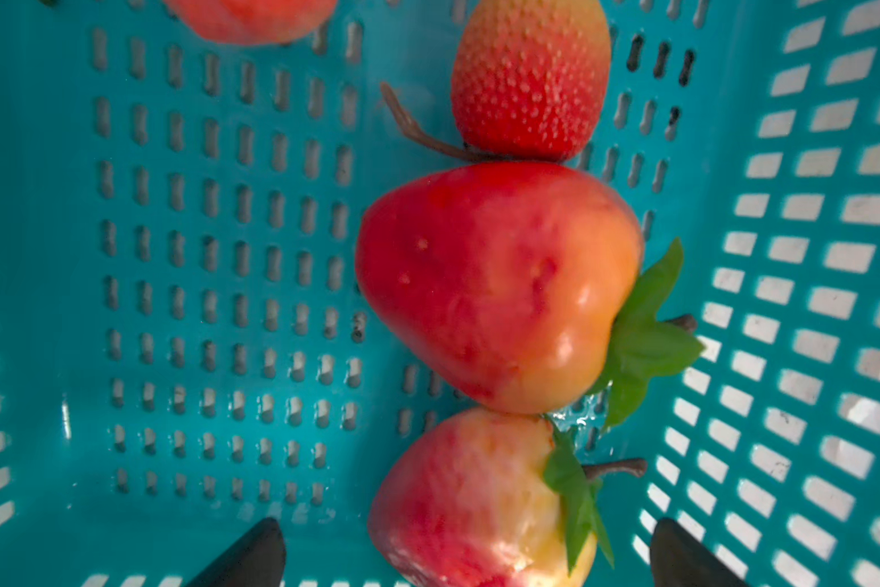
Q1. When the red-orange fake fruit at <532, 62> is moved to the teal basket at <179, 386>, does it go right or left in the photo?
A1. left

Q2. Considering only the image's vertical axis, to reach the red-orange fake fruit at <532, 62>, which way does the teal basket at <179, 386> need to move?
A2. up

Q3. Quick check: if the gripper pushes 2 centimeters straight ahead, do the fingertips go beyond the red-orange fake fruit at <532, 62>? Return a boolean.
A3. false

